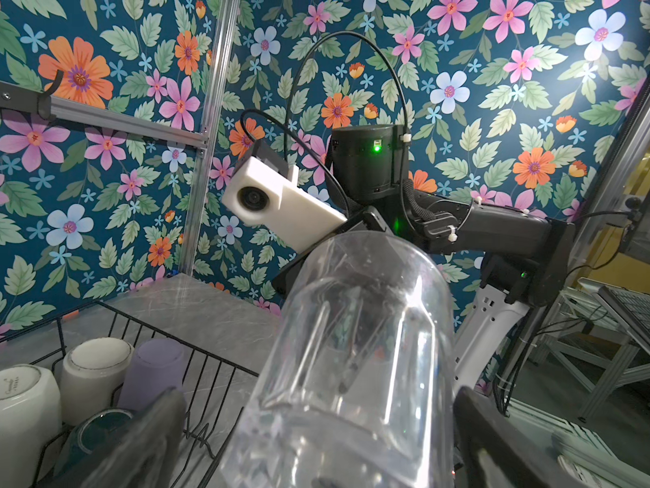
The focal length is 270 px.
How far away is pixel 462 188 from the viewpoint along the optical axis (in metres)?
0.729

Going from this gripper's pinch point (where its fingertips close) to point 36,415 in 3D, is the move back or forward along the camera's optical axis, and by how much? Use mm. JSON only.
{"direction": "forward", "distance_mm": 190}

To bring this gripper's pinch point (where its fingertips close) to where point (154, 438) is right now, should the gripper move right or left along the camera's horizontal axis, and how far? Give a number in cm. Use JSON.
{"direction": "left", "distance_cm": 4.8}

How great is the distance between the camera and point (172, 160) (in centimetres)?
74.3

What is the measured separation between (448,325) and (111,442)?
0.372 feet

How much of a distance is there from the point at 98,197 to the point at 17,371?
38.6cm

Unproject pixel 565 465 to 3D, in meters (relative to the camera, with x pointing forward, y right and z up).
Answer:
(0.640, 0.565, -0.487)

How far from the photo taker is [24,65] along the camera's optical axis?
1.334 ft

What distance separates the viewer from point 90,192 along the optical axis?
1.831 ft

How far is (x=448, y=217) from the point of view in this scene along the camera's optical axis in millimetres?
282

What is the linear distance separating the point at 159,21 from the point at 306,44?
35.2cm

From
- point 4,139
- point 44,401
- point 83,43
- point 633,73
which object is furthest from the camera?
point 633,73

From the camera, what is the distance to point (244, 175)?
174 mm

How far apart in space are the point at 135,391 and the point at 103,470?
0.349 metres

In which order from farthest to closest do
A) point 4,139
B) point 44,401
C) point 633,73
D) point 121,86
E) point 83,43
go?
point 633,73, point 121,86, point 83,43, point 4,139, point 44,401

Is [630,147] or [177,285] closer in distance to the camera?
[630,147]

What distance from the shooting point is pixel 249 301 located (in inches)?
35.00

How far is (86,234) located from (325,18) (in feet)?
2.499

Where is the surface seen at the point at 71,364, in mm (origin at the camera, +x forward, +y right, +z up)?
(361, -341, -151)

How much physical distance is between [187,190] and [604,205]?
111.1 centimetres

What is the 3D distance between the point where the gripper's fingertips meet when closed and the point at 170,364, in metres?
0.340

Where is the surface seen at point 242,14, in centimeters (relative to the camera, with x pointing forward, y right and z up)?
(77.4, -23.3, 60.8)

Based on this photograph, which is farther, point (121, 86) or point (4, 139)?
point (121, 86)

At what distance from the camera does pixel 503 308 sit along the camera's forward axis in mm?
406

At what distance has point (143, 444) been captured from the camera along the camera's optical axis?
7.3cm

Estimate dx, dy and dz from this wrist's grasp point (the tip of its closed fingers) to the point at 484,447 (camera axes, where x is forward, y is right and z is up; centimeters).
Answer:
(-1.7, 4.6, -0.3)

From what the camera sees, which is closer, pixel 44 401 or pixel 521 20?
pixel 44 401
